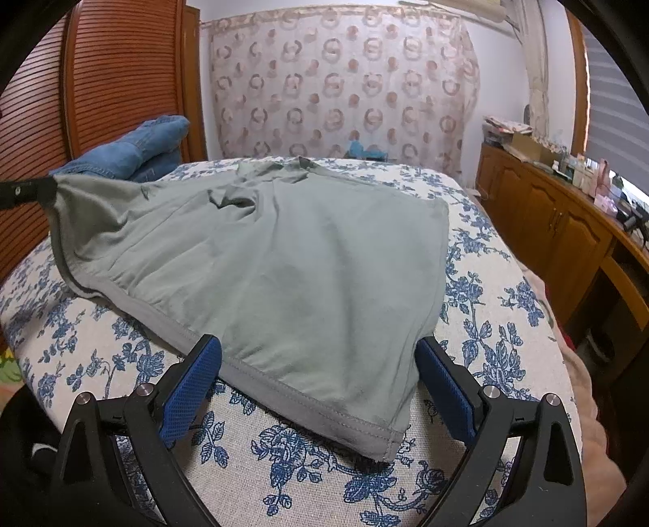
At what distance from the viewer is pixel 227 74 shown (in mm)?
1609

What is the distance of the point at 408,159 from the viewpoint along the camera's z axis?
72.35 inches

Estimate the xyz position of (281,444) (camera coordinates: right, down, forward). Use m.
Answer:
(-0.014, 0.071, 0.082)

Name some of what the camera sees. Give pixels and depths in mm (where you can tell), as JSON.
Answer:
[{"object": "wooden cabinet", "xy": [548, 227]}, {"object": "bed", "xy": [507, 324], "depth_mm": 123}]

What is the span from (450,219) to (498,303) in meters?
0.123

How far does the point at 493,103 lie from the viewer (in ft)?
4.409

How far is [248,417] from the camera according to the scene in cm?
9.1

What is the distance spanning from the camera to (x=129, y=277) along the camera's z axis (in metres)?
0.162

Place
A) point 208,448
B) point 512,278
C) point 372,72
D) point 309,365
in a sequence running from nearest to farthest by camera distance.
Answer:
point 208,448, point 309,365, point 512,278, point 372,72

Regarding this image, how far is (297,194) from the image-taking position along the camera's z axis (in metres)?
0.273

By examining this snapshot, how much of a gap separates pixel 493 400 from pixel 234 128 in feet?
7.997

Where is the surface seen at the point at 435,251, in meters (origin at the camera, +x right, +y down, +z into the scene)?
(0.095, -0.014, 0.185)

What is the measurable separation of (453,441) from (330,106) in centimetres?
215.3

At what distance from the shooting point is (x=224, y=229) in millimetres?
213

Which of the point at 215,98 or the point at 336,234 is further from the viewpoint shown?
the point at 215,98

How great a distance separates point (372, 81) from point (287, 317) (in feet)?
6.878

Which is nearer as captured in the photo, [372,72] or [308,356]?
[308,356]

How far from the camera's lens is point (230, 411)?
93 millimetres
